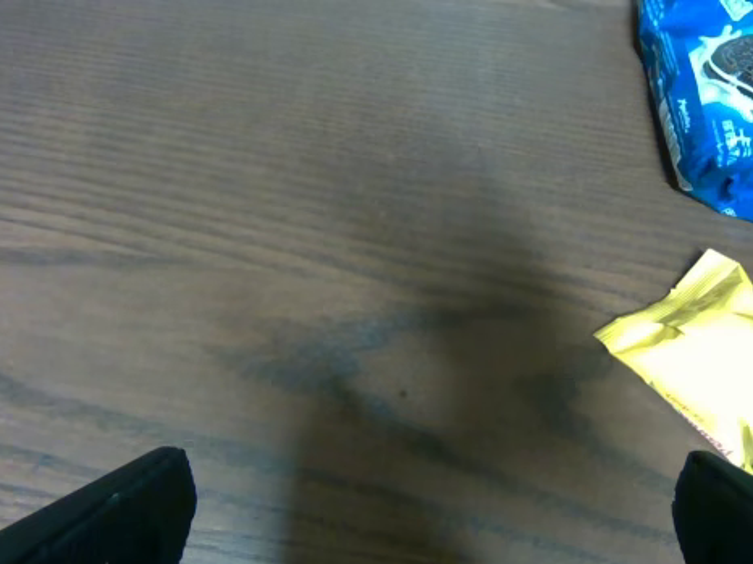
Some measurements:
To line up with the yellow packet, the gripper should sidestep right.
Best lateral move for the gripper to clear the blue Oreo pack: left.
